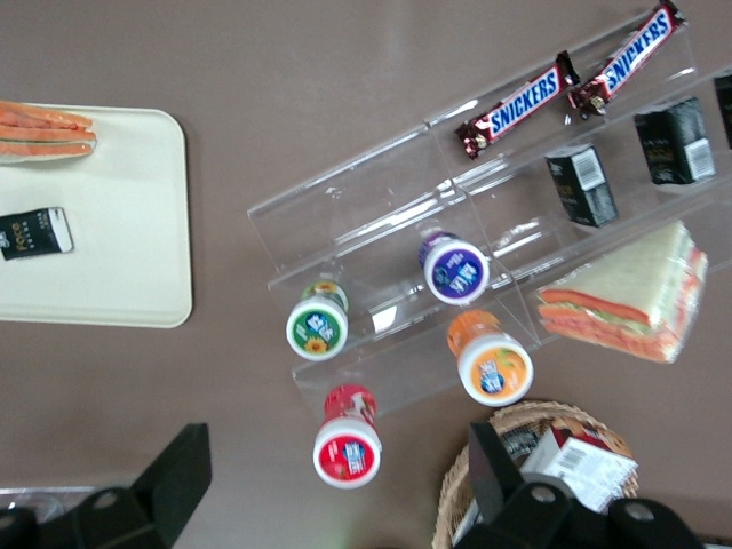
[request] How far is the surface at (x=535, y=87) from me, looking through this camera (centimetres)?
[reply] 46.2 centimetres
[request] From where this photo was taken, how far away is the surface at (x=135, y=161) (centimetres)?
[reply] 52.4 centimetres
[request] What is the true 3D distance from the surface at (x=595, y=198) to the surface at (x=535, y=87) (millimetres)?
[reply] 146 millimetres
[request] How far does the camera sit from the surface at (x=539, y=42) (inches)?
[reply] 19.5 inches
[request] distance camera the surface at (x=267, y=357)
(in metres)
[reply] 0.581 metres
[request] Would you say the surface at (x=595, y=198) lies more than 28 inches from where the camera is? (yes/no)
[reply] no
